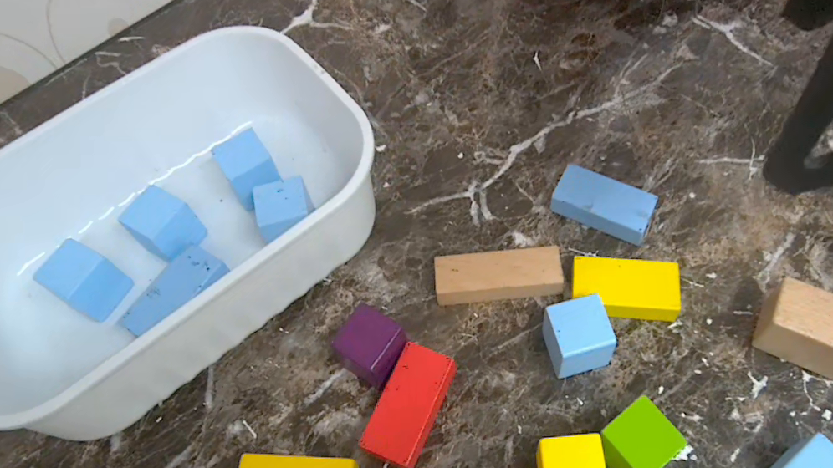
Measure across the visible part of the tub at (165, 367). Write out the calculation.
True size ≈ 16.9 cm
Edge pixels: (61, 113), (213, 362)
Apparent size = √((213 − 61)² + (362 − 113)²) = 292 px
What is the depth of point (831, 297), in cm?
29.7
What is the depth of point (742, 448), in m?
0.296
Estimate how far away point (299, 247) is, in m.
0.296
